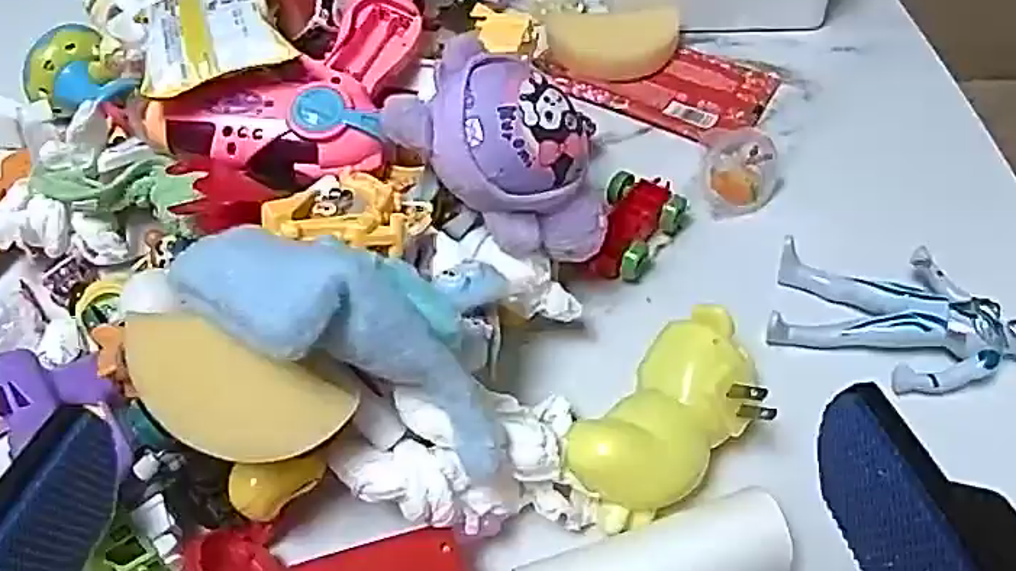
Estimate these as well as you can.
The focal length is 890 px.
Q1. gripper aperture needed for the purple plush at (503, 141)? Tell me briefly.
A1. Roughly 6.2 centimetres.

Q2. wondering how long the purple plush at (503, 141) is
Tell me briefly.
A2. It's about 10.4 centimetres long.

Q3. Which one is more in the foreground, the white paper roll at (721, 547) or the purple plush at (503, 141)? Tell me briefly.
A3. Should be the white paper roll.

